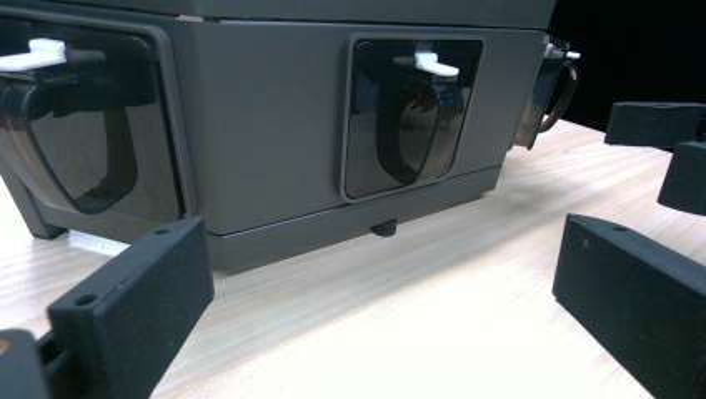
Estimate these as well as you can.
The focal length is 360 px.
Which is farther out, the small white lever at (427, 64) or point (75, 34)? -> That would be the small white lever at (427, 64).
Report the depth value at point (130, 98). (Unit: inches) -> I'd estimate 5.1 inches.
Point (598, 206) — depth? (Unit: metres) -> Point (598, 206) sits about 0.280 metres away.
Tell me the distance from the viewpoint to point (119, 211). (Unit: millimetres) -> Somewhere near 168 millimetres.
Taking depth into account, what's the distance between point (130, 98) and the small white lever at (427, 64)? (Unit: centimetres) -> Estimated: 12.2 centimetres.
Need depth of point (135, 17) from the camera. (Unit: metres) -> Roughly 0.120 metres.
